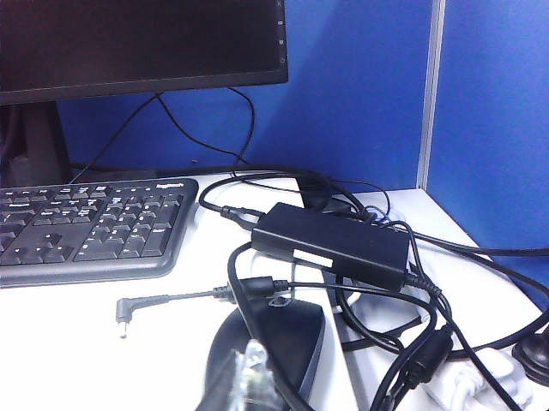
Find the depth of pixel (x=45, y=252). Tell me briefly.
From where the picture was taken, pixel (x=45, y=252) is about 34.3 cm away.

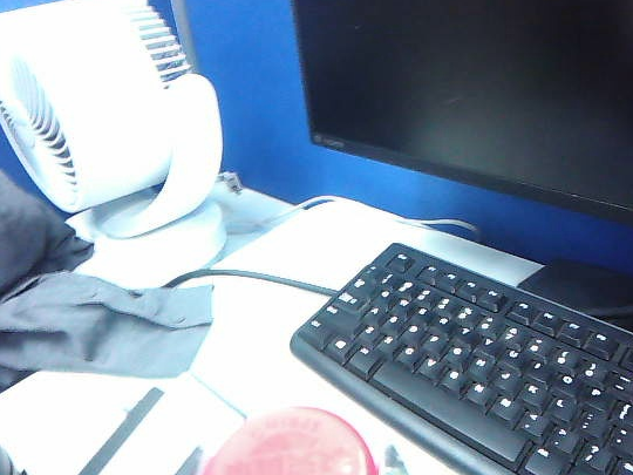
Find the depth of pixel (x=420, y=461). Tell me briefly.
From where the picture was taken, pixel (x=420, y=461) is about 34.3 cm away.

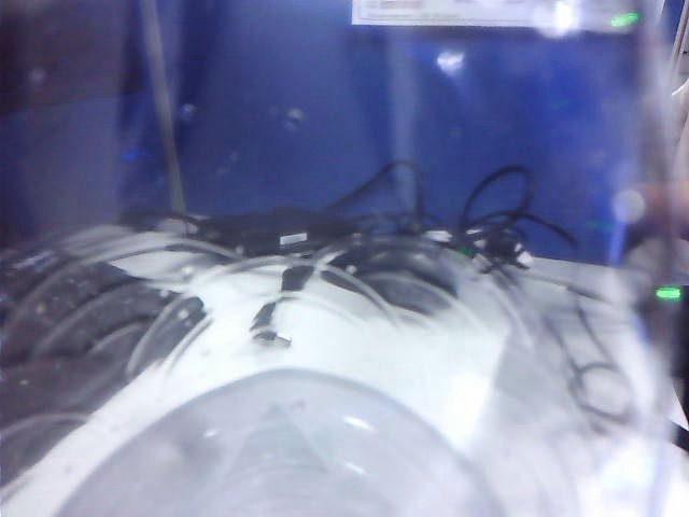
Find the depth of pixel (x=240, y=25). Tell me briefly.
From where the picture was taken, pixel (x=240, y=25) is about 58.7 cm away.

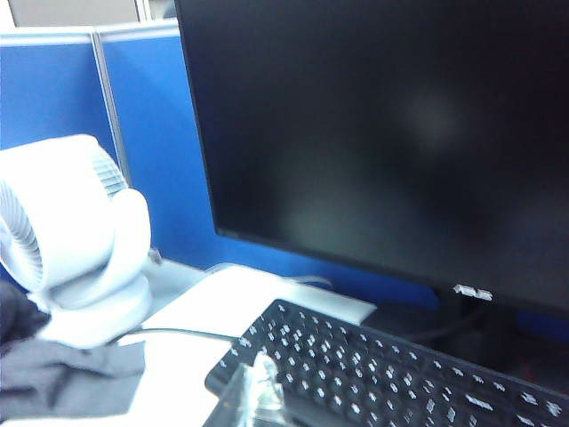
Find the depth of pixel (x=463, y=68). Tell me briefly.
From where the picture was taken, pixel (x=463, y=68) is about 29.9 cm away.

